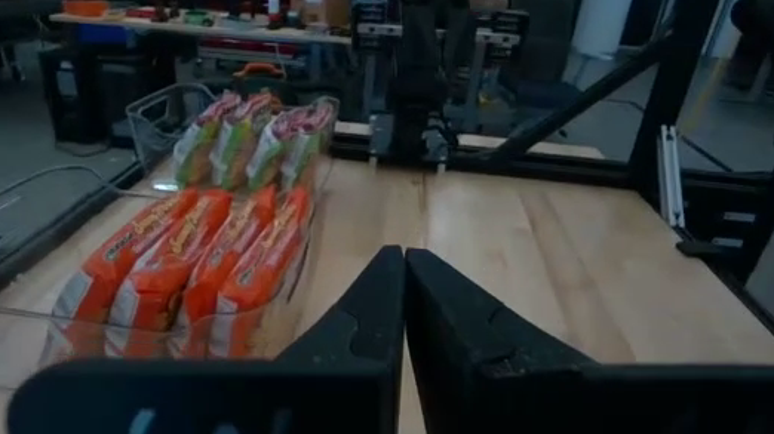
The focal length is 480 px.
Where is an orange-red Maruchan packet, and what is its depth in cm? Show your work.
Position in the image: (249, 288)
Edges: (239, 262), (279, 282)
Size in pixels = √((279 − 239)² + (282 − 262)²) = 45 px
Real size ≈ 3.0 cm
Distance from the camera = focal length × real size ÷ size in pixels = 480 × 3.0 ÷ 45 = 32.0 cm
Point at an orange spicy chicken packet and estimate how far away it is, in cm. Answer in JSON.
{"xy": [150, 289], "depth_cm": 29.6}
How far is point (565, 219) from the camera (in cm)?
64.9
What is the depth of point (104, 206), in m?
0.586
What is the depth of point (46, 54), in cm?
279.1
